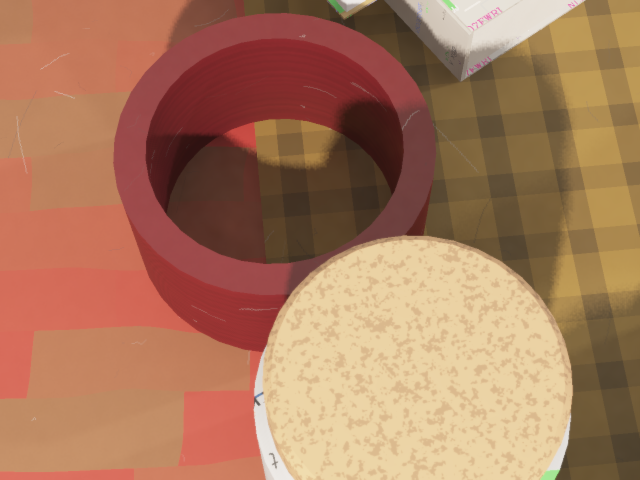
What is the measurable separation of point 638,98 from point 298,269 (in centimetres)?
15.2

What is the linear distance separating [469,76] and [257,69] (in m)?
0.081

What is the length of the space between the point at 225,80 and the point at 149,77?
1.15 inches

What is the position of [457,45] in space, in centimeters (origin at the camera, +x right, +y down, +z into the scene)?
(4.6, -6.6, 39.4)

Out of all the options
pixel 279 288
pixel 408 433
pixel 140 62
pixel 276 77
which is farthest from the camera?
pixel 140 62

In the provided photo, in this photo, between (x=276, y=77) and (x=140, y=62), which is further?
(x=140, y=62)

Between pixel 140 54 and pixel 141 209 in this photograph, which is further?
pixel 140 54

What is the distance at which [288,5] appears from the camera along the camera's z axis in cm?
42.3

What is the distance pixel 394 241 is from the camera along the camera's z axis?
26.8 centimetres

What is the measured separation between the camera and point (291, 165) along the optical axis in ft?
1.295

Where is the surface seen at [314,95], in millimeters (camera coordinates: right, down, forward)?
(-2, -48, 385)

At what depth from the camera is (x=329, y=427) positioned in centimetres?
24.9

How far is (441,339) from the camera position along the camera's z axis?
10.14 inches

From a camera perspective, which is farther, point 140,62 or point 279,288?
point 140,62

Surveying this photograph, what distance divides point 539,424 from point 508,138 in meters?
0.168

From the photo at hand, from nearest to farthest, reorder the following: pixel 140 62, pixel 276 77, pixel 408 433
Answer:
1. pixel 408 433
2. pixel 276 77
3. pixel 140 62

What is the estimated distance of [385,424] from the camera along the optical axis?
9.83 inches

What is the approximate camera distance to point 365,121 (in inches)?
14.96

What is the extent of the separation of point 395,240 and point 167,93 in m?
0.114

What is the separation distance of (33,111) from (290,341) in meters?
0.189

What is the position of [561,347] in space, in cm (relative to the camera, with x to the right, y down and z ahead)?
(5.3, 2.4, 25.7)

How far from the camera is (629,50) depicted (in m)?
0.413

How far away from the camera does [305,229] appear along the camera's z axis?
1.262 feet
